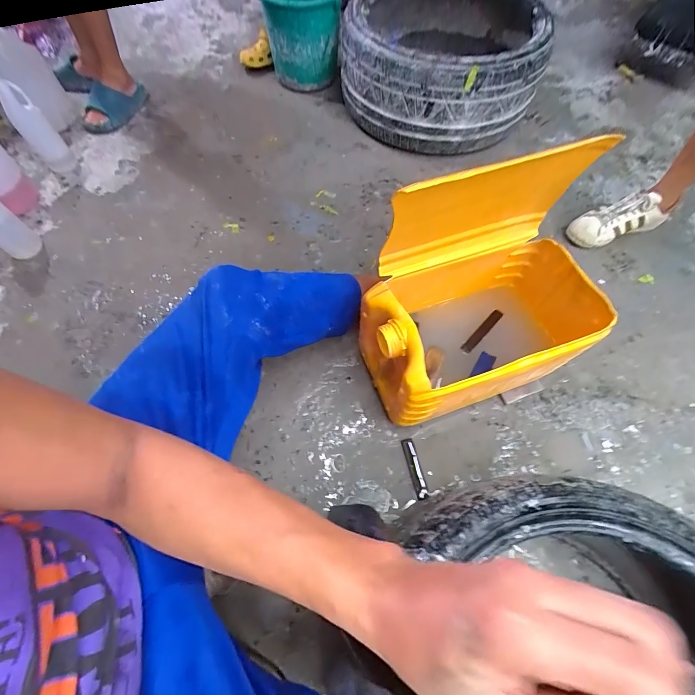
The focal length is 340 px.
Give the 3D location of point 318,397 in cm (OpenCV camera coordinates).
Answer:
(-6.4, 11.2, 76.5)

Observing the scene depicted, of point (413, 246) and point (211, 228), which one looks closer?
point (413, 246)

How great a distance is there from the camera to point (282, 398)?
2.519 feet

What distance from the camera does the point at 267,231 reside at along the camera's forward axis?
98.9 cm

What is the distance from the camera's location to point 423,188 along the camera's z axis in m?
0.422

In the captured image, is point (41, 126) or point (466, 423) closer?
point (466, 423)

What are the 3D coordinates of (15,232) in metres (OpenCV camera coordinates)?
(-0.815, -0.283, 0.843)

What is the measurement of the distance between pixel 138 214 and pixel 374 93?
0.783m

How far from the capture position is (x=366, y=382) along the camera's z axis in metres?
0.787

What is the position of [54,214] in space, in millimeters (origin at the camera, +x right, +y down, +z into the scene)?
(-853, -388, 1000)

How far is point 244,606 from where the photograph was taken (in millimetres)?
598

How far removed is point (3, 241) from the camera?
2.724 ft

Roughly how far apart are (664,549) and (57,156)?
1680mm

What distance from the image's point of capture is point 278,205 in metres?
1.030

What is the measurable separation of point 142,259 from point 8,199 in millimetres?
415

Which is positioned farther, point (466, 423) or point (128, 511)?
point (466, 423)

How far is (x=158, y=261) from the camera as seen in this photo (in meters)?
0.942

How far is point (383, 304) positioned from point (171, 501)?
423 millimetres

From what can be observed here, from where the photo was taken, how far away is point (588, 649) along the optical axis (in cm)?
13.3

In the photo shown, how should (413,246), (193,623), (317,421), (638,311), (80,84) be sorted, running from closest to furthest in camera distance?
(193,623) → (413,246) → (317,421) → (638,311) → (80,84)

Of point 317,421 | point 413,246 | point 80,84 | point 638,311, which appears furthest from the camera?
point 80,84

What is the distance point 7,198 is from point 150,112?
1.831 feet

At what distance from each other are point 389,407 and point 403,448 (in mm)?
94
